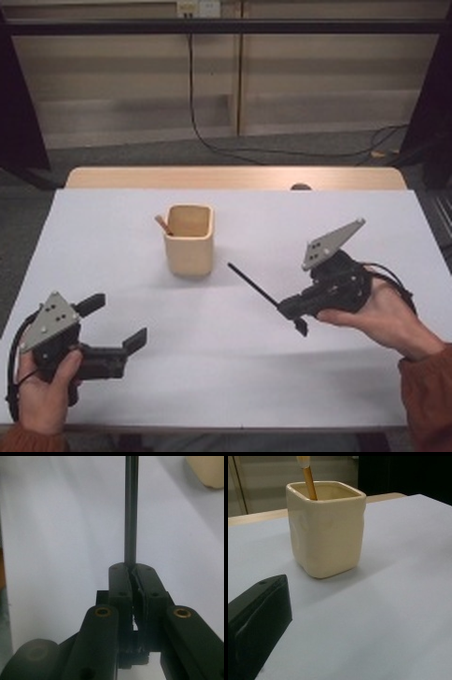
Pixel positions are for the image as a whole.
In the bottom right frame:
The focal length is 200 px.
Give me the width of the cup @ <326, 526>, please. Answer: 9.5 cm
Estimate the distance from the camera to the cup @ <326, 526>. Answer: 23.0 cm
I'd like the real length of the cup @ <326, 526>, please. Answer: 13.5 cm
